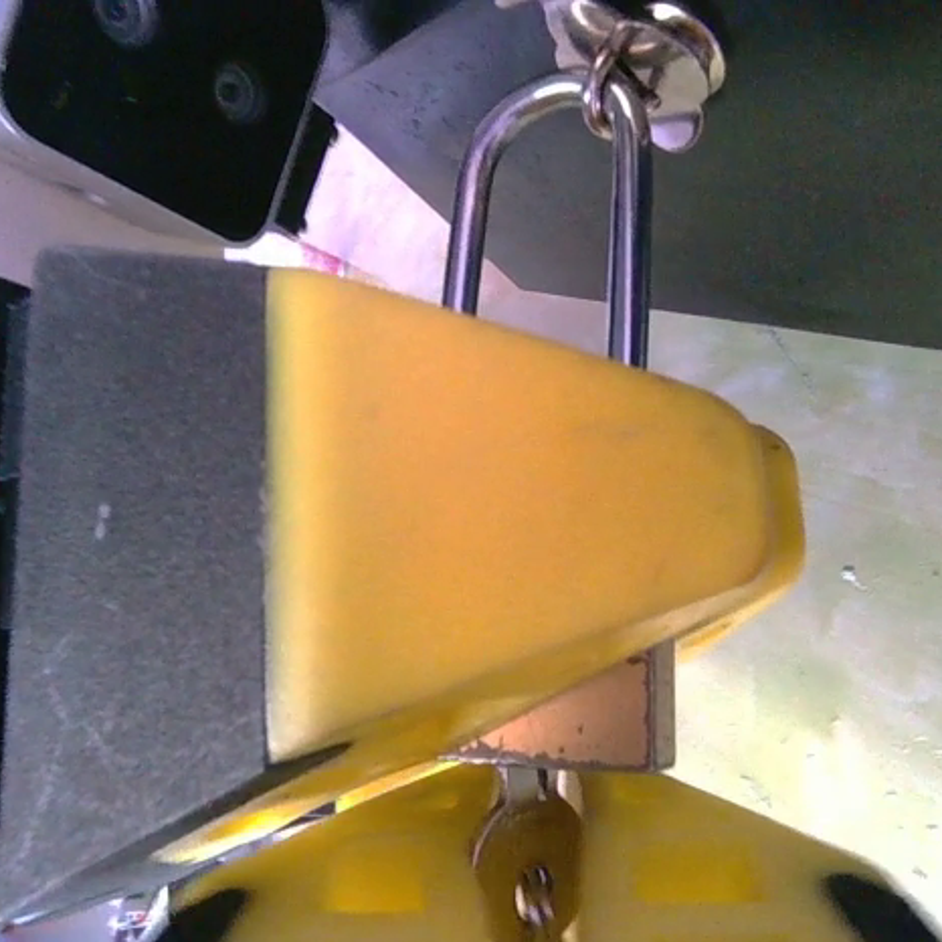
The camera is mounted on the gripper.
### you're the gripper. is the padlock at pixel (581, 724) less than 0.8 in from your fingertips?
No

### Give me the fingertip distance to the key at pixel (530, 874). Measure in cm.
Roughly 1.4 cm

